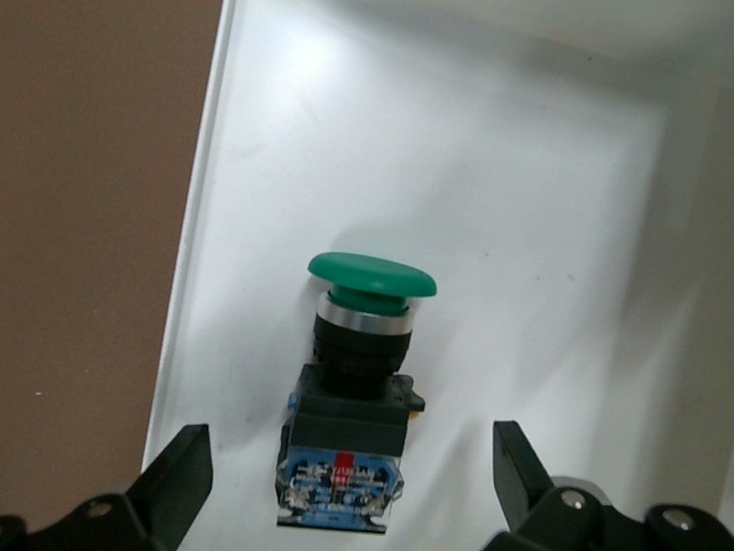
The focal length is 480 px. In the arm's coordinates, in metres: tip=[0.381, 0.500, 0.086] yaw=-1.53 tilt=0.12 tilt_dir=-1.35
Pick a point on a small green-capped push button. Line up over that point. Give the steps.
Small green-capped push button: pixel (373, 285)
Going straight down, the gripper lands at: (351, 430)
Offset right in the image ≈ 0.005 m
Offset up in the image ≈ 0.054 m
Image right, in the arm's axes = (cos(yaw), sin(yaw)) = (cos(-1.53), sin(-1.53)) = (0.041, -0.999)
Image up, in the arm's axes = (-sin(yaw), cos(yaw)) = (0.999, 0.041)
Move = offset right * image right + offset up * image up = 0.005 * (0.041, -0.999) + 0.054 * (0.999, 0.041) = (0.054, -0.003) m
Goal = tip + move = (0.381, 0.500) + (0.054, -0.003) = (0.435, 0.497) m
Length of the move = sqrt(0.054^2 + (-0.003)^2) = 0.054 m
Lined up already (within 0.02 m)? 0.054 >= 0.02, so no
